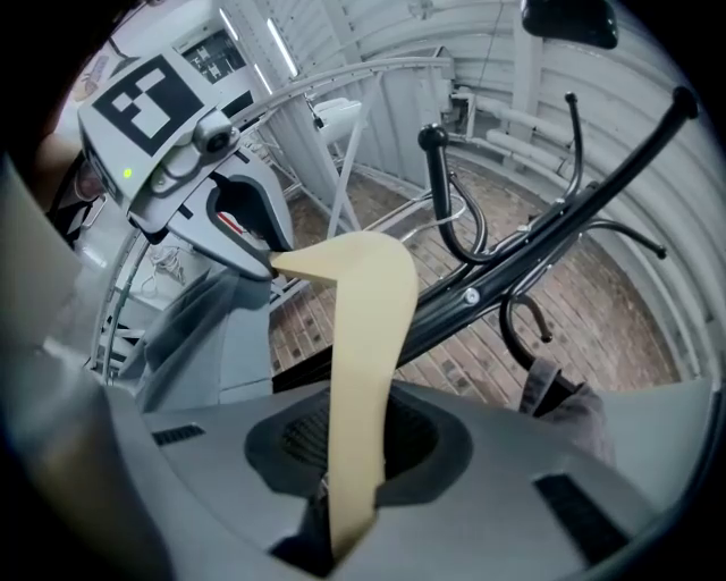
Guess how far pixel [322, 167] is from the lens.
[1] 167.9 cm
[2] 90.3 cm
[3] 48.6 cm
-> [3]
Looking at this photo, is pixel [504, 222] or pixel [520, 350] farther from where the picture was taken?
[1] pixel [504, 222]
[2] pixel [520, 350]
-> [1]
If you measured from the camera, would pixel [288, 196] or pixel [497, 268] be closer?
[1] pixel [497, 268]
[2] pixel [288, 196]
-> [1]
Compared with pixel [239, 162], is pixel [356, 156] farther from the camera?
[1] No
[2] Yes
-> [2]
